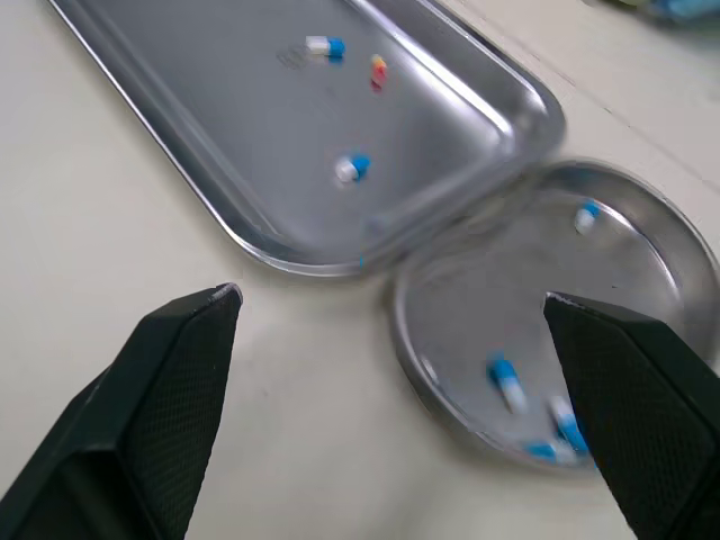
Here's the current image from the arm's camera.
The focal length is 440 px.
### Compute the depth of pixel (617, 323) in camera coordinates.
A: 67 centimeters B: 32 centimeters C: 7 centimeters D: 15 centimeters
C

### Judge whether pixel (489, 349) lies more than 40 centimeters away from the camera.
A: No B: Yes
A

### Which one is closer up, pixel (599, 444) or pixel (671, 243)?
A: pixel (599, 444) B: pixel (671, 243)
A

